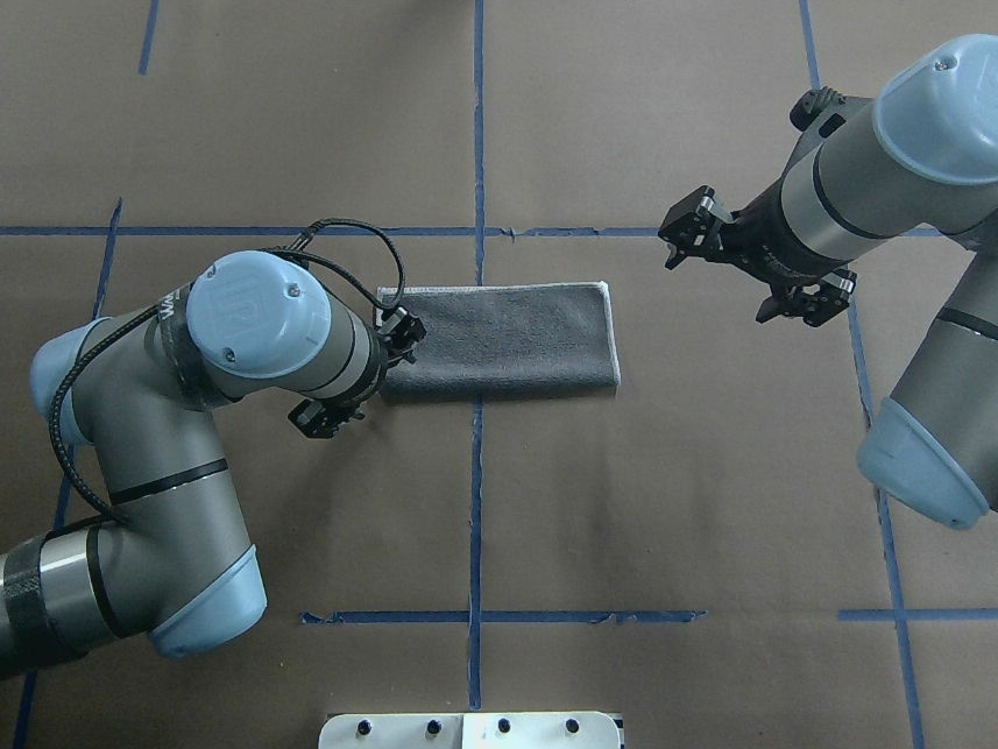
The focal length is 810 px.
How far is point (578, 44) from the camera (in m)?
0.985
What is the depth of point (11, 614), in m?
0.482
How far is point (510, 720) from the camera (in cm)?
70.9
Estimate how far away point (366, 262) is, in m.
0.881
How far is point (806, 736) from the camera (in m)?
0.724
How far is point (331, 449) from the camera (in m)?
0.813
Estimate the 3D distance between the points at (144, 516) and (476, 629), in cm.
35.7
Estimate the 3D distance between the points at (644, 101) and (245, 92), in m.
0.471
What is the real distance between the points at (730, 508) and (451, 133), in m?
0.511
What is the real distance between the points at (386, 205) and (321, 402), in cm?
28.5
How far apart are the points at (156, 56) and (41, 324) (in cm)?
34.9
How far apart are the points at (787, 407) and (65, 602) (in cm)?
65.6
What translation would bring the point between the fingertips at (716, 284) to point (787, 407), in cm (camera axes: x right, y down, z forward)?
10.4, 11.8, 11.9
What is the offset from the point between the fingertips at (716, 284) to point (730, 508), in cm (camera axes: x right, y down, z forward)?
3.6, 21.3, 8.4
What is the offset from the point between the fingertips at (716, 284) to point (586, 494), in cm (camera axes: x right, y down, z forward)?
-10.4, 20.0, 8.6
